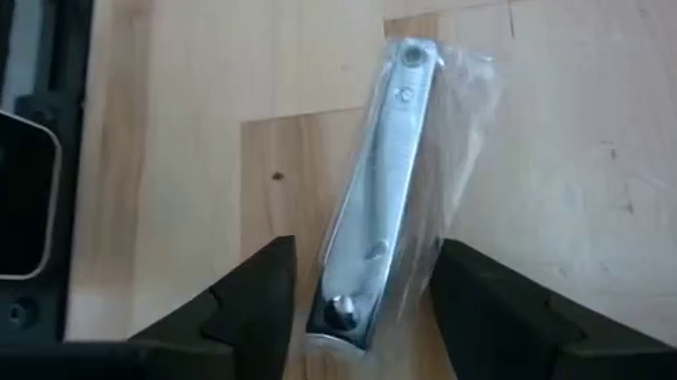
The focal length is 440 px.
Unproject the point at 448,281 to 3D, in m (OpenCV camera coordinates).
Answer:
(0.018, 0.015, 0.074)

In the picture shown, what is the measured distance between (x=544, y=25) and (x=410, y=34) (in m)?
0.026

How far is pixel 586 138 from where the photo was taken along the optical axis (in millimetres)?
81

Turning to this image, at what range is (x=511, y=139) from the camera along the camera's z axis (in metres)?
0.084

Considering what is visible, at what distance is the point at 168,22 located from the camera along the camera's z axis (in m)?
0.099

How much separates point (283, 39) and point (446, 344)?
0.069 meters

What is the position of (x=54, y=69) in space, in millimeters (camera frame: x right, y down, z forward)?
(-68, -29, 102)

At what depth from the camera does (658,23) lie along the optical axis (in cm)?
8.2

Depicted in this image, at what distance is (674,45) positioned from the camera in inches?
3.19

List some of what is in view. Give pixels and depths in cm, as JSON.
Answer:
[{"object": "wrapped nail clipper", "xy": [379, 196], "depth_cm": 8.4}]

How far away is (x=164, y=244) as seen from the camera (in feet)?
0.302

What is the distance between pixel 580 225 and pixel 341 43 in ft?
0.188

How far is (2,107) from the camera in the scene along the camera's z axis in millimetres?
102

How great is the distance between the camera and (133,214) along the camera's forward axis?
94 mm

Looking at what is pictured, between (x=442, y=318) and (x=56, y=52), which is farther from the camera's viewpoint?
(x=56, y=52)

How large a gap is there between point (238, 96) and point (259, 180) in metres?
0.019
